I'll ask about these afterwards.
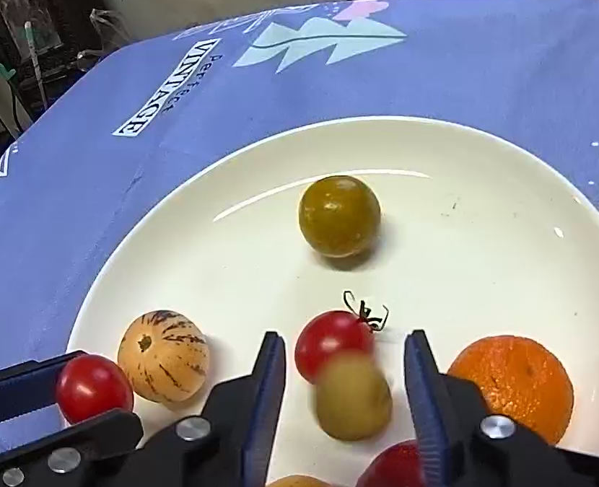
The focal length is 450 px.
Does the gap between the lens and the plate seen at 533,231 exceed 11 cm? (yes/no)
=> yes
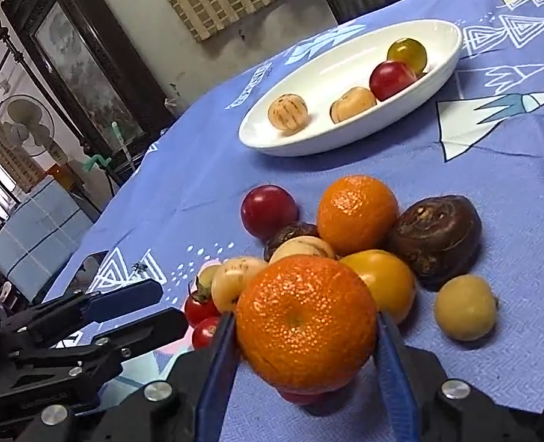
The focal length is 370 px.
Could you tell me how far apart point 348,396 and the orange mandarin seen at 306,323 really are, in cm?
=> That's roughly 7.3 cm.
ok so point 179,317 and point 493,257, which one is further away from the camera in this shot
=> Point 179,317 is farther.
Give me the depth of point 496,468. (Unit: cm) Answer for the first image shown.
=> Around 6.7 cm.
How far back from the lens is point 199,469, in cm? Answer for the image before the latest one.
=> Approximately 7.3 cm.
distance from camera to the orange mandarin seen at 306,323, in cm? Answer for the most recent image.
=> Somewhere near 10.2 cm.
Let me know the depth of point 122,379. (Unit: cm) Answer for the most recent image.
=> Around 24.2 cm.
